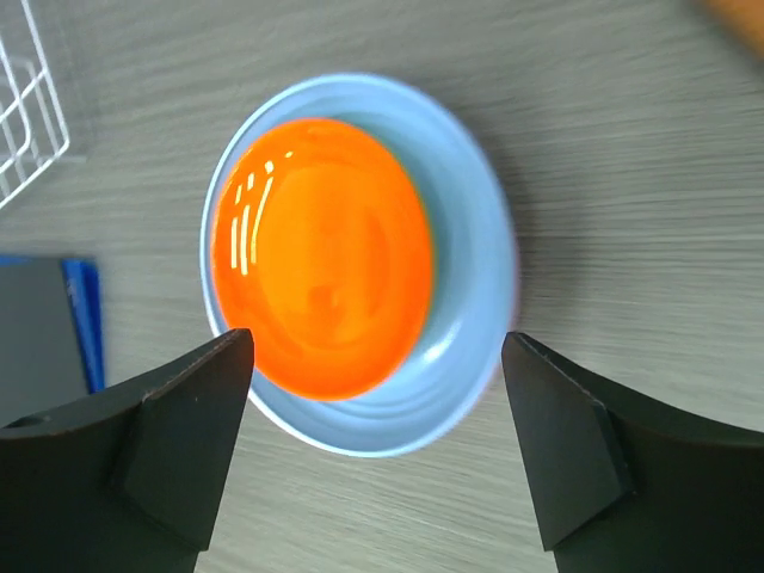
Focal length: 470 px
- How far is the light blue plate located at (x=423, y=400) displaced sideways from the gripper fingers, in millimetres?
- 24mm to the right
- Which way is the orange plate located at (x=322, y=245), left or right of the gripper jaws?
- left
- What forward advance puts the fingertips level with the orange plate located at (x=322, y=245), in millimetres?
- 103mm
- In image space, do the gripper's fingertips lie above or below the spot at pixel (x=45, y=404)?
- above
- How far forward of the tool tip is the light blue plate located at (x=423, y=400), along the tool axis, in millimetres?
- 31mm
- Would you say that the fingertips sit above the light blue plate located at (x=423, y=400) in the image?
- yes
